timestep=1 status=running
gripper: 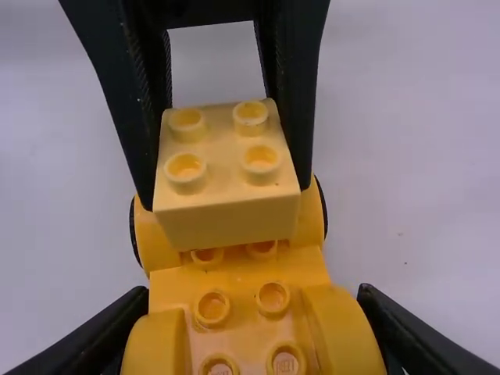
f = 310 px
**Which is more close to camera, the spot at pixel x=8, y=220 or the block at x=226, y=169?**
the block at x=226, y=169

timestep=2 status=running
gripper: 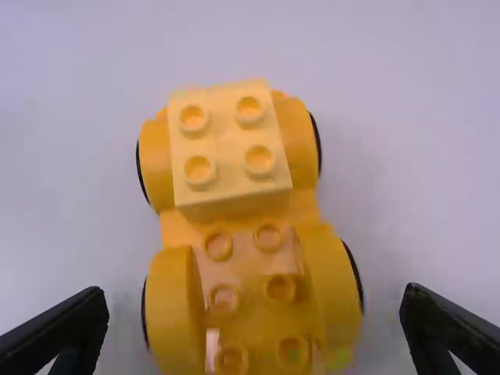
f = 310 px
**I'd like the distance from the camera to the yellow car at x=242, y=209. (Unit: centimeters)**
9.2 centimetres

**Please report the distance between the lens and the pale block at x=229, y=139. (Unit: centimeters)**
8.9 centimetres

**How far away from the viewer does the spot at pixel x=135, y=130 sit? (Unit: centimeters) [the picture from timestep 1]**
7.0 centimetres

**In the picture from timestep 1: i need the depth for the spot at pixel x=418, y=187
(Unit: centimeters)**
13.1 centimetres

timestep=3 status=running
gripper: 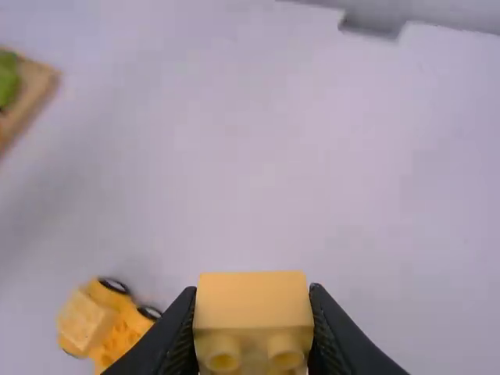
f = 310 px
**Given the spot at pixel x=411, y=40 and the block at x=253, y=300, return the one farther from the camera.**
the spot at pixel x=411, y=40

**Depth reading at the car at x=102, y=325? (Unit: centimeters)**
23.6 centimetres

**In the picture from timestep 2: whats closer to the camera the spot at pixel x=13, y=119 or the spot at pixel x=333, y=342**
the spot at pixel x=333, y=342

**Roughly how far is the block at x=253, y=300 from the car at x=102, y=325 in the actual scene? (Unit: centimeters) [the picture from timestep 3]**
20.7 centimetres

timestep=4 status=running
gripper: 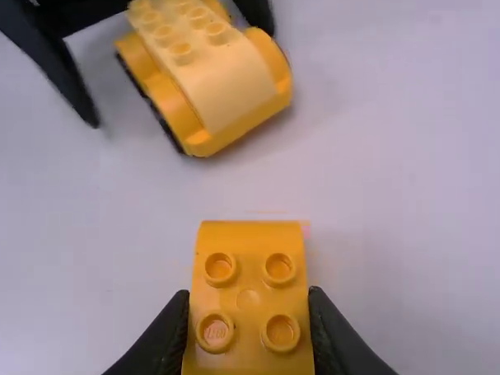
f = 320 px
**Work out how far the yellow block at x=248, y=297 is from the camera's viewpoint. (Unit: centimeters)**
8.6 centimetres

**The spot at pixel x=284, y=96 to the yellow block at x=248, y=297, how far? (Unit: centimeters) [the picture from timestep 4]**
8.4 centimetres

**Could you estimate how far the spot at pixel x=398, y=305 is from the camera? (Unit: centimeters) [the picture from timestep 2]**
10.9 centimetres

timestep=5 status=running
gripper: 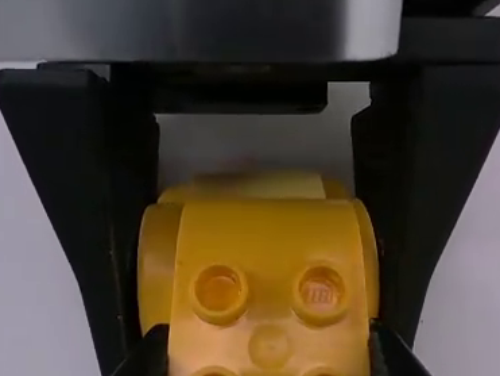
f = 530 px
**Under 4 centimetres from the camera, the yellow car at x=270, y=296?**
no

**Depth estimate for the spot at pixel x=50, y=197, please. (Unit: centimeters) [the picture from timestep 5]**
10.6 centimetres

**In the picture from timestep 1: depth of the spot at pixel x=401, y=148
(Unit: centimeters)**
14.5 centimetres

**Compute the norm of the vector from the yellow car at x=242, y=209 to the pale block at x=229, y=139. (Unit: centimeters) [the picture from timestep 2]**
2.1 centimetres

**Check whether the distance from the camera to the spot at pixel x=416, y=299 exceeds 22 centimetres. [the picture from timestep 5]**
no

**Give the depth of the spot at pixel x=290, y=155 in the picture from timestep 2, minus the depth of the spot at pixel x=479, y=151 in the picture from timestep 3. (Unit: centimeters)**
-15.3 centimetres

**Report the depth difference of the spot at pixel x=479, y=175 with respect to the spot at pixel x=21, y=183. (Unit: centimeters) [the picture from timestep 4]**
-4.9 centimetres

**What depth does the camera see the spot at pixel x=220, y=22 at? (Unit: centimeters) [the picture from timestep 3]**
40.5 centimetres

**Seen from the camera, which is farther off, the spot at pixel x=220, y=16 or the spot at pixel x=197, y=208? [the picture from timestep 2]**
the spot at pixel x=220, y=16

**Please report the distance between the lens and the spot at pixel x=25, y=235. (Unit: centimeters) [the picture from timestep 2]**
12.1 centimetres

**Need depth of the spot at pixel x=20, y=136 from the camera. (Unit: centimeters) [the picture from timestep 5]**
10.0 centimetres

